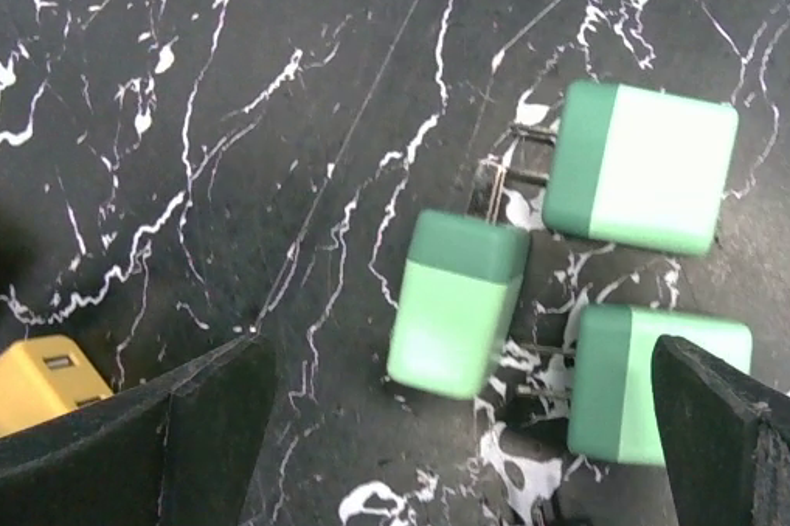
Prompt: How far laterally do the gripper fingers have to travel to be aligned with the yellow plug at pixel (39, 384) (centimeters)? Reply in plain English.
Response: The off-center distance of the yellow plug at pixel (39, 384) from the gripper centerline is 13.3 centimeters left.

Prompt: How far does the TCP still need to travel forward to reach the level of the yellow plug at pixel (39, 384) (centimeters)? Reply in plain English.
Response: Only counting the approach direction, the yellow plug at pixel (39, 384) is forward of the fingertip plane by 2.6 centimeters.

